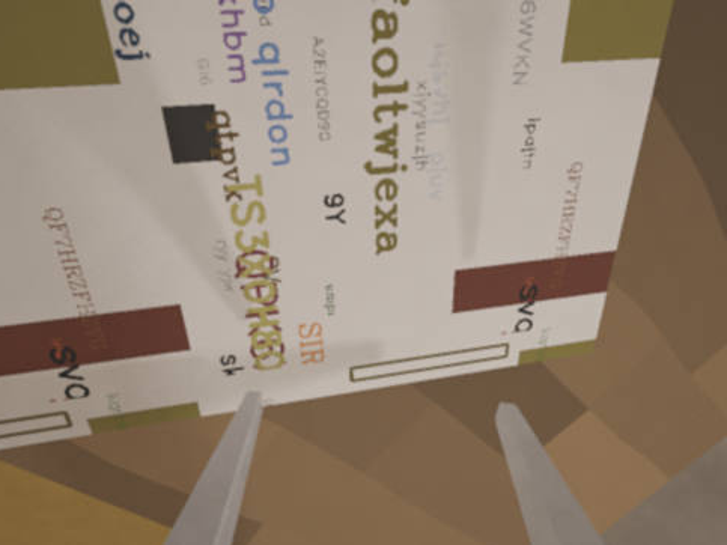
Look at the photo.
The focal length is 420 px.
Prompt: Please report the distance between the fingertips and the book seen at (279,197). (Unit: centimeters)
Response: 7.0 cm

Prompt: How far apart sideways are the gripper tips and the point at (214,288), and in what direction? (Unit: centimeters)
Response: left 5.3 cm

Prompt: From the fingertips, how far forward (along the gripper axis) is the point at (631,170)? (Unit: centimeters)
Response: 5.8 cm

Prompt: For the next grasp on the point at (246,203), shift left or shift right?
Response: left

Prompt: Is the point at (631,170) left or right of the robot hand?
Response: right

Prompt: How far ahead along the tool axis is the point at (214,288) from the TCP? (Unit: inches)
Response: 0.8 in

